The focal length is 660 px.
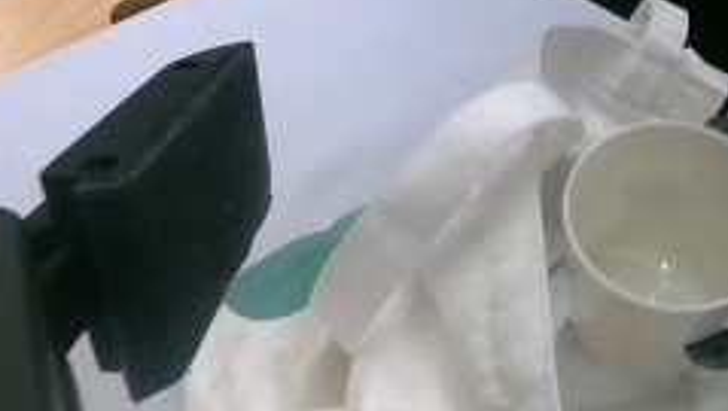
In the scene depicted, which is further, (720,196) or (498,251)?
(720,196)

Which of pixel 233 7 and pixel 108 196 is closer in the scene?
pixel 108 196

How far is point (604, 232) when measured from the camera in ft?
0.96

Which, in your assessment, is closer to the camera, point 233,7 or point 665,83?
point 665,83

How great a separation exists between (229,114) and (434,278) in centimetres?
15.0

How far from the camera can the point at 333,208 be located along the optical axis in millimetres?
353

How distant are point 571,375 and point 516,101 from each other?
14.4 centimetres

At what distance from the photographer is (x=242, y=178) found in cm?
9.9

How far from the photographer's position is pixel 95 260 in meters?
0.08

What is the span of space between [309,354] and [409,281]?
2.04 inches

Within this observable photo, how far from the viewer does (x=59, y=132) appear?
36.6cm

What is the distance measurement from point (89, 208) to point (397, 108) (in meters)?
0.34

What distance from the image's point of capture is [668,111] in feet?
1.09

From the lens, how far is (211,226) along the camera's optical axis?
92 mm

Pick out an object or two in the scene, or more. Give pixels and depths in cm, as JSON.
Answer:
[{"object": "white bag", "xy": [467, 284], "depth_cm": 22.2}]

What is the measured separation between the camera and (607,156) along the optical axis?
0.26 meters

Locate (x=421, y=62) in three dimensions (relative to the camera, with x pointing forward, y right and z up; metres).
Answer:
(0.433, 0.039, 0.095)

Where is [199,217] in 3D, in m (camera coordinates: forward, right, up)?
(0.089, -0.020, -0.001)
